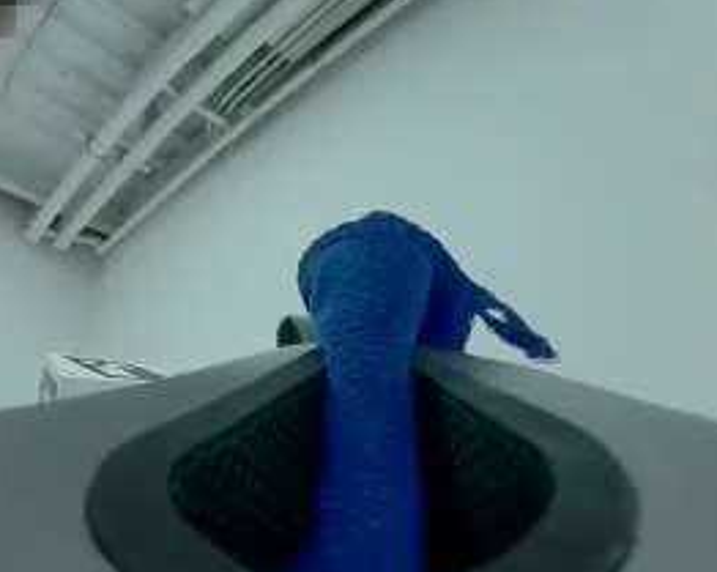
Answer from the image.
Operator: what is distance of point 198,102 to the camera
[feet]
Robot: ~5.3 feet
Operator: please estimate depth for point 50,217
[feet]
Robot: ~6.8 feet
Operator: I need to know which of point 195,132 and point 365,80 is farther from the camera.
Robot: point 195,132
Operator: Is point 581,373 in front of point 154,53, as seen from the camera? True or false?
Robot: true
